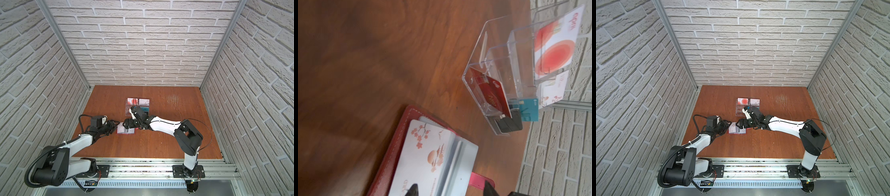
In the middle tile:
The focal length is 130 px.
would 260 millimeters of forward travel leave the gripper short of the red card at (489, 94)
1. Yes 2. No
2
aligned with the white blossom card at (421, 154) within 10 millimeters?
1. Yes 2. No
2
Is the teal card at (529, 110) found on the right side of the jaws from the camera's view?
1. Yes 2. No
1
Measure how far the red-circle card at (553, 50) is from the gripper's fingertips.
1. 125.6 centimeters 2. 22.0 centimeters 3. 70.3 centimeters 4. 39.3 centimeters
2
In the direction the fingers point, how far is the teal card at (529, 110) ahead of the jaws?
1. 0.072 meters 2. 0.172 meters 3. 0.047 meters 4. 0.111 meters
2
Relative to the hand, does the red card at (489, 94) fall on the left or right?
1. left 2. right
2
